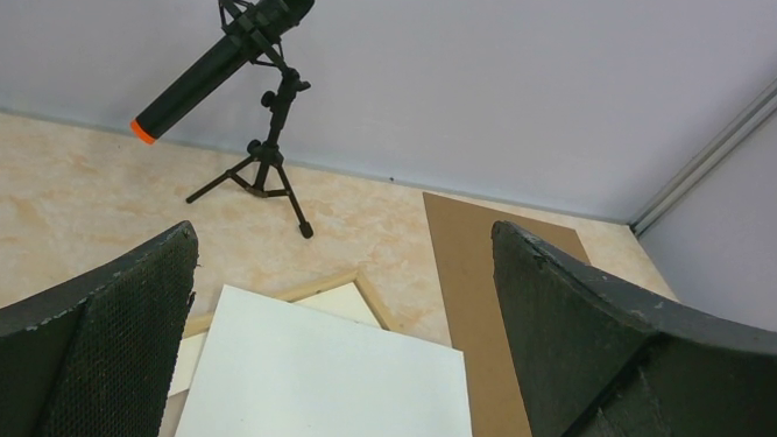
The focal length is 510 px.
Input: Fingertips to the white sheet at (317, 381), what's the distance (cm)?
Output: 43.9
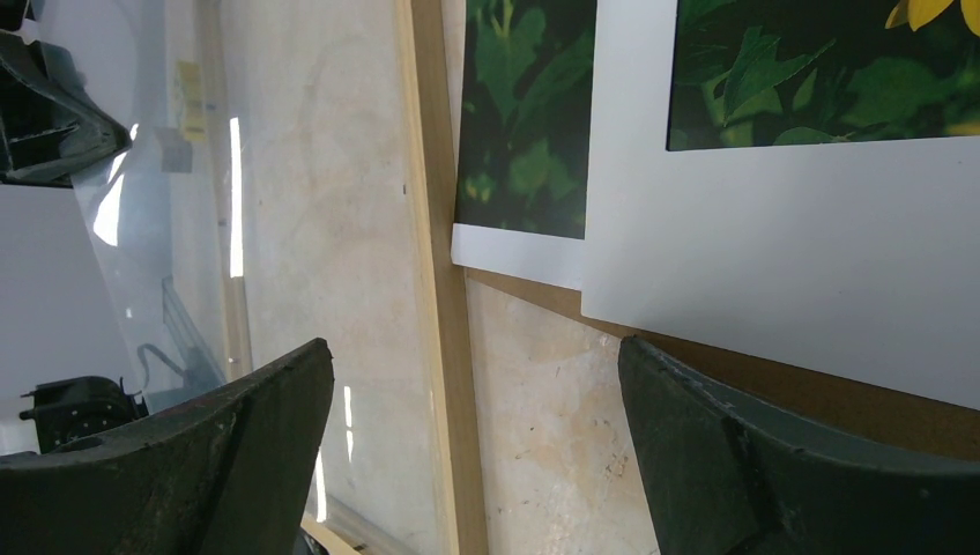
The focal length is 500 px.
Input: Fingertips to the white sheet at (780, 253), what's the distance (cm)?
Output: 8.3
